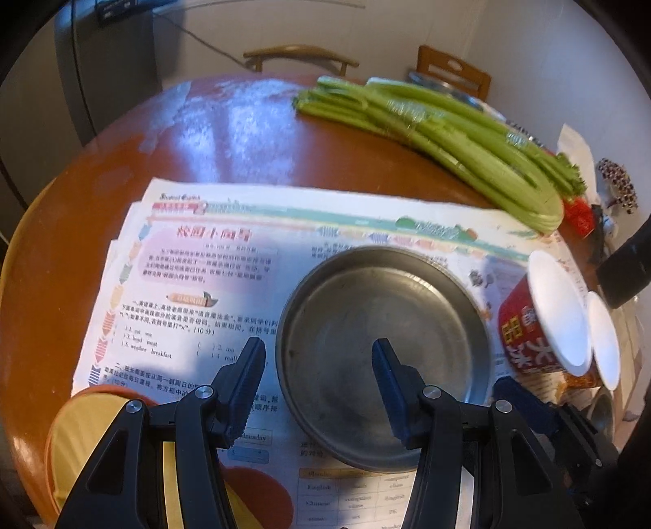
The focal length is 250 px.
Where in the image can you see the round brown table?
(228,130)

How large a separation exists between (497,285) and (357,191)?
155 millimetres

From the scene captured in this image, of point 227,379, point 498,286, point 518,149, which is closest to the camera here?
point 227,379

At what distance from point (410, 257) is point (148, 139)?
1.115ft

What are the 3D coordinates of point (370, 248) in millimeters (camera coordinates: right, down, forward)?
(32, -19, 161)

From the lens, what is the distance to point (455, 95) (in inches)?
14.49

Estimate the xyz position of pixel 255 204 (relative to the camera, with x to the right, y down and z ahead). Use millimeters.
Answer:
(-53, -60, 192)

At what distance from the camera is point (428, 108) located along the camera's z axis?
252 millimetres

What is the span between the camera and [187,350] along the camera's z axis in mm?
129

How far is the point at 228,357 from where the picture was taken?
13.3cm

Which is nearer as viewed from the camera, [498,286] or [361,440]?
[361,440]

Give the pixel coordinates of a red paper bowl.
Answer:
(545, 321)

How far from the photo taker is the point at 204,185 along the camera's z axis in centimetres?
19.7

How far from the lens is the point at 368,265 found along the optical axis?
16.5cm

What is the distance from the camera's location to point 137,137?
0.236 metres

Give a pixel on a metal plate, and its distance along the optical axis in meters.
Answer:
(339, 346), 0.146 meters

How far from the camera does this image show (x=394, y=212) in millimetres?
207

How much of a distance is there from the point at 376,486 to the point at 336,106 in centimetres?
39.0

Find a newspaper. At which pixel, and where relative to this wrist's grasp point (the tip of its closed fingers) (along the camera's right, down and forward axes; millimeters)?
[195,285], offset (-82, -31, 20)

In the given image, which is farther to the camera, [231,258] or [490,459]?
[231,258]
